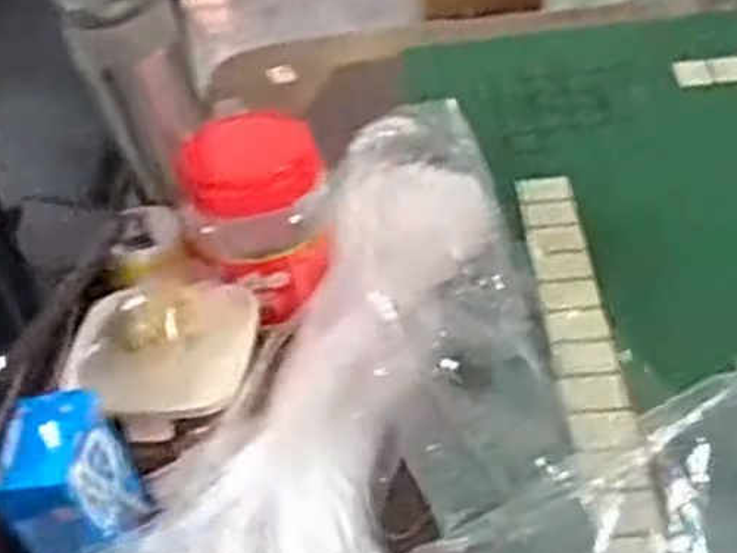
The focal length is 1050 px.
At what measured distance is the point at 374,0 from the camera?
9.229 ft

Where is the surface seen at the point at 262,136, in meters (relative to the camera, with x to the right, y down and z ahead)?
(-0.067, -0.088, 0.673)

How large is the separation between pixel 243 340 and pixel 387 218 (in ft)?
0.492

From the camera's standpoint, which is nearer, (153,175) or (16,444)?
(16,444)

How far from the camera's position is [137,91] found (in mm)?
677

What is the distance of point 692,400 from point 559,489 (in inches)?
3.75

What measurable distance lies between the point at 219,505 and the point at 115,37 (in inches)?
11.81

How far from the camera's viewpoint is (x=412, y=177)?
2.523ft

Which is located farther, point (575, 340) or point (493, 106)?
point (493, 106)

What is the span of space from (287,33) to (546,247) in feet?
6.542

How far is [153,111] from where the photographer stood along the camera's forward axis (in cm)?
68.4

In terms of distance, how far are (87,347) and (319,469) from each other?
18.3 centimetres

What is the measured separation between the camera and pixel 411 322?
24.82 inches

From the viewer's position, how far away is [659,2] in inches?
77.27

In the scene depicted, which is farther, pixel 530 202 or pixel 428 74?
pixel 428 74

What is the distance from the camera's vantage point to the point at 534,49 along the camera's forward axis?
2.977 ft

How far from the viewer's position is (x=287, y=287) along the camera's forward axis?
656 mm

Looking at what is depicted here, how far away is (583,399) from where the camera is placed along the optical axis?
64.4cm

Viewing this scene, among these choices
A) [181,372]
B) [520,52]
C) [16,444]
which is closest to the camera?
[16,444]

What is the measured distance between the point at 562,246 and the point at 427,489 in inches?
10.25

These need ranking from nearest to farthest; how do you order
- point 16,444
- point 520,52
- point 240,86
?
point 16,444, point 520,52, point 240,86

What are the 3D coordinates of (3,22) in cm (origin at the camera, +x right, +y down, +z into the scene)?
(-38.0, -26.3, 111.6)

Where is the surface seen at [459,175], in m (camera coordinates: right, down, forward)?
(0.067, -0.073, 0.780)
